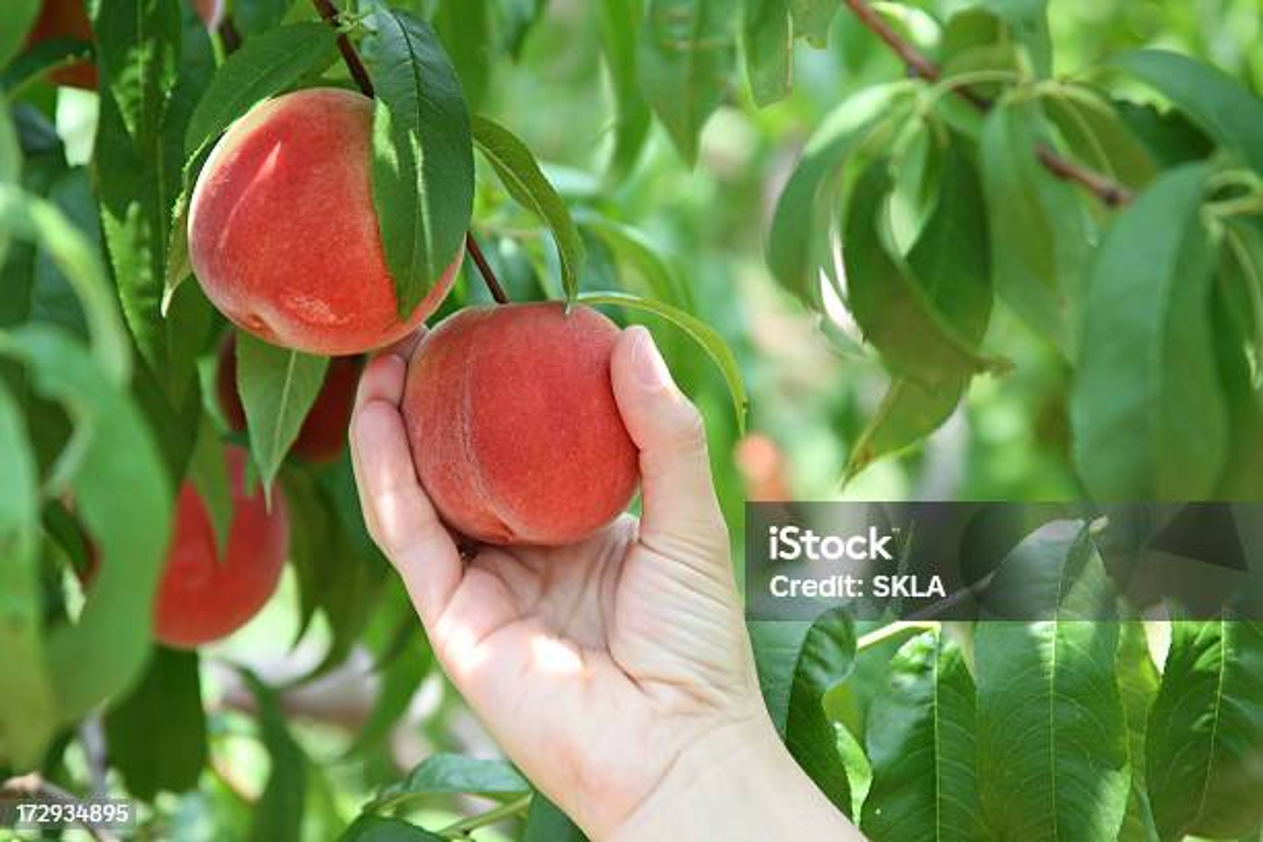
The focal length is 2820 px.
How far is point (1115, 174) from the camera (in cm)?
91.1
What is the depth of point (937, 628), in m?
0.951
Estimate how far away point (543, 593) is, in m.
0.936
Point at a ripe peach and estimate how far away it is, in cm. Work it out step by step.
Pixel: (300, 228)
Edges: (261, 104), (339, 355)
Size in pixels = sqrt((339 - 261)^2 + (355 - 104)^2) = 263 px
True size: about 7.9 cm
Distance from the camera = focal length * true size / size in pixels = 2820 * 7.9 / 263 = 84.7 cm
